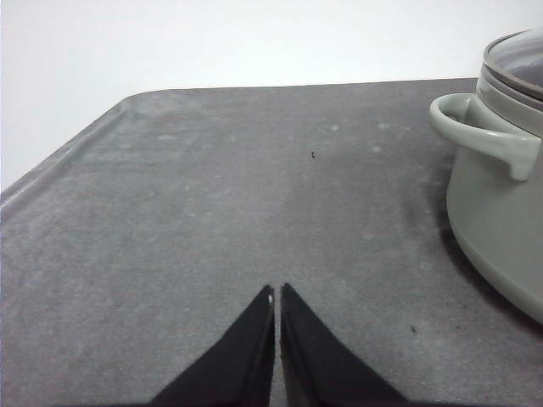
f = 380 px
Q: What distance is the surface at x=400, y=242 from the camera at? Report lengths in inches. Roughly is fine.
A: It's 13 in away.
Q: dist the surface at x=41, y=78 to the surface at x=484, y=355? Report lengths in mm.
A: Roughly 834 mm.
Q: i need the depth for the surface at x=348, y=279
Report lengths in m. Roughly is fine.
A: The camera is 0.29 m from the surface at x=348, y=279.
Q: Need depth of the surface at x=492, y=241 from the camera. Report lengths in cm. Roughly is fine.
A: 24 cm or so.
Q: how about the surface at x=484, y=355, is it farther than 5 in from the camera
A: yes
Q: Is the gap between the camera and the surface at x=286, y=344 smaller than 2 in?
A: no
